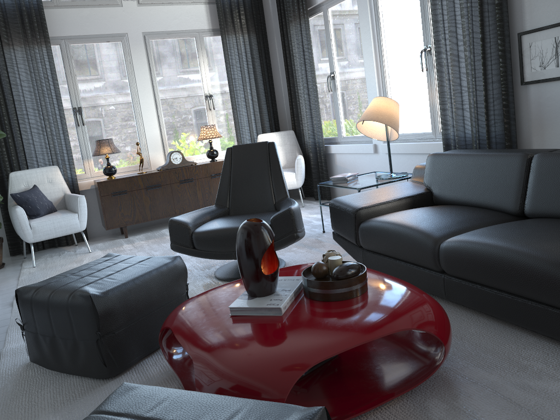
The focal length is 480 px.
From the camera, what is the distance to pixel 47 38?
186 inches

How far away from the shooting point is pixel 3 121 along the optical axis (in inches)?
182

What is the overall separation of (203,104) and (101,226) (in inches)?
69.7

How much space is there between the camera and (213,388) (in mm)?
1389

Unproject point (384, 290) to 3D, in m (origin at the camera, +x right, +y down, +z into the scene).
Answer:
(0.38, 0.36, 1.75)

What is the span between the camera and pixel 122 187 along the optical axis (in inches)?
188

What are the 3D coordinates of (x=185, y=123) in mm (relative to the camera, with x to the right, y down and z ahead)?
(-1081, -760, 5520)

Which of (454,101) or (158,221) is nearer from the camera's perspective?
(454,101)

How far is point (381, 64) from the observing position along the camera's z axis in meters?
4.35

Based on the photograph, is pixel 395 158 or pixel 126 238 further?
pixel 126 238

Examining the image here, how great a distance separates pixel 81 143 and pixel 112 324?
11.5ft

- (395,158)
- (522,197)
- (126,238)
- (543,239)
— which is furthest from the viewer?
(126,238)

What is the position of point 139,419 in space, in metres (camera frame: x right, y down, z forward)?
(-0.30, 0.49, 1.03)

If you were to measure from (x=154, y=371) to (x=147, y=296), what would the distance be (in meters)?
0.32

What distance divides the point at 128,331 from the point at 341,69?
3.68 metres

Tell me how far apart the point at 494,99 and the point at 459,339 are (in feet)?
6.27

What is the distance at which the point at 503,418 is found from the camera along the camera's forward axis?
141cm

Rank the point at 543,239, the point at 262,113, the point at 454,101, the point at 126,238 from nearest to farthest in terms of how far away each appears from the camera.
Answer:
the point at 543,239 < the point at 454,101 < the point at 126,238 < the point at 262,113

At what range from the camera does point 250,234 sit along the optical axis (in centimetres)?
170

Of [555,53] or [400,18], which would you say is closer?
[555,53]

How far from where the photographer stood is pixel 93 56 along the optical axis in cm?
506

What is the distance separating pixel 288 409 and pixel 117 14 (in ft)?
16.5

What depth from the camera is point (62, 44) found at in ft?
16.1
